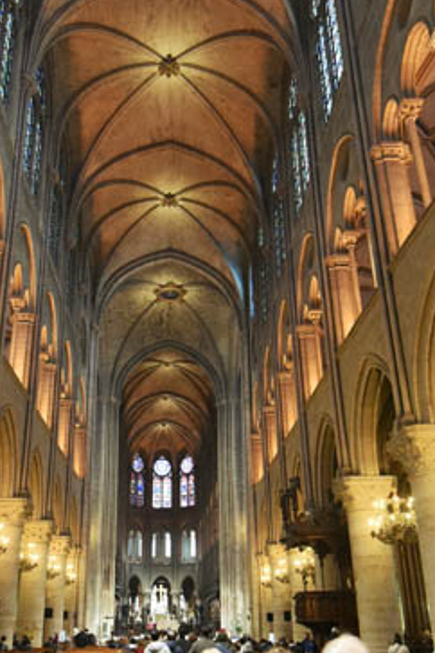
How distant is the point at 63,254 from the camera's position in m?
26.5

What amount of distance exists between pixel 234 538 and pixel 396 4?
2668 centimetres

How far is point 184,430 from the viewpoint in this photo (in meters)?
62.4

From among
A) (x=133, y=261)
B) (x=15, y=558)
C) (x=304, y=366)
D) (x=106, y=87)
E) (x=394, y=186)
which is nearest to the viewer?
(x=394, y=186)

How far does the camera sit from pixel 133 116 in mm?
28951

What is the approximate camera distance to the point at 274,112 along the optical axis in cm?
2629

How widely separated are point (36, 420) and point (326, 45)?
13752 millimetres

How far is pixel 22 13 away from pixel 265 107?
978cm

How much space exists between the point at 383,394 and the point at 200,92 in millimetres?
16580

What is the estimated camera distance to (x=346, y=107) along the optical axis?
16.8m

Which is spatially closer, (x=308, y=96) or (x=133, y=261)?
(x=308, y=96)

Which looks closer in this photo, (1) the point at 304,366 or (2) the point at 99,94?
(1) the point at 304,366

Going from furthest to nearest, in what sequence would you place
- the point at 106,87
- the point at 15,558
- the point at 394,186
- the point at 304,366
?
the point at 106,87 → the point at 304,366 → the point at 15,558 → the point at 394,186

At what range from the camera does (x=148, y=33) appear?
1002 inches

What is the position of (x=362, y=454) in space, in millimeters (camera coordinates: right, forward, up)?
(3278, 14821, -2958)

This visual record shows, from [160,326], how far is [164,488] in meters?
27.2

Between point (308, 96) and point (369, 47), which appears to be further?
point (308, 96)

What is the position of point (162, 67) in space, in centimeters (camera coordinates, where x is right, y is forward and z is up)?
(-222, 2654, 978)

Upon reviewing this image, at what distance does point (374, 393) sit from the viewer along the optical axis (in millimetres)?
14797

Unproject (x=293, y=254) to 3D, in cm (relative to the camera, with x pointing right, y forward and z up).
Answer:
(241, 2186, 221)

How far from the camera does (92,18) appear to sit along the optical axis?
23.9m

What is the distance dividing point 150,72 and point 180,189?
277 inches

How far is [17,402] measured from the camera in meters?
18.0
